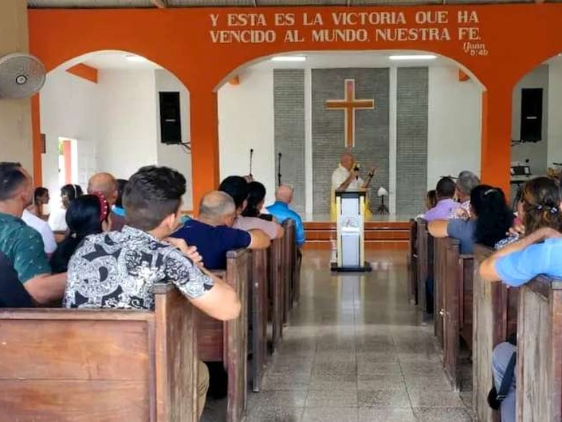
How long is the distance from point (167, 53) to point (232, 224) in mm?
4049

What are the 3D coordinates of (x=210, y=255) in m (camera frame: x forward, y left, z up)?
(3.08, 0.34, -0.22)

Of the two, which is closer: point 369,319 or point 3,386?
point 3,386

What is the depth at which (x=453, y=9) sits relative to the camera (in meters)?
6.97

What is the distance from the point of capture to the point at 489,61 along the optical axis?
23.0 feet

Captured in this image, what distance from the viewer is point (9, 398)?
1896 millimetres

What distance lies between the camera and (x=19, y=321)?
1852 millimetres

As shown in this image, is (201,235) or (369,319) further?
(369,319)

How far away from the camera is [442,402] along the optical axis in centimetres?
323

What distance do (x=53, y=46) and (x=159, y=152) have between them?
18.6 ft

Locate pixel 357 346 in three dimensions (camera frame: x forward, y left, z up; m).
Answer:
(4.24, -0.52, -0.92)

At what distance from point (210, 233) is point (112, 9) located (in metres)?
5.04

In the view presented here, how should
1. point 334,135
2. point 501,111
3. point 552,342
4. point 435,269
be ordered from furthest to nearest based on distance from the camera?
point 334,135, point 501,111, point 435,269, point 552,342

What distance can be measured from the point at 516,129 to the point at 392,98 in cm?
243

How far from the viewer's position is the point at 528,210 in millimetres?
2582

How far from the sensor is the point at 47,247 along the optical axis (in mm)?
3593

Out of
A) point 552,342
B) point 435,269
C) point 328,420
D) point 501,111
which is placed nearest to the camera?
point 552,342

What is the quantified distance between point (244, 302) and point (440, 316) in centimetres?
158

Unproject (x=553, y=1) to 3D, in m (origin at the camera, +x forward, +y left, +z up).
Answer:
(6.85, -3.04, 2.34)

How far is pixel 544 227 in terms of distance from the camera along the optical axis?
2404 millimetres

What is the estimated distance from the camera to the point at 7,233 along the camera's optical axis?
104 inches

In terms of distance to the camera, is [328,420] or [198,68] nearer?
[328,420]

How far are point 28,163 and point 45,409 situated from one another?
186 inches
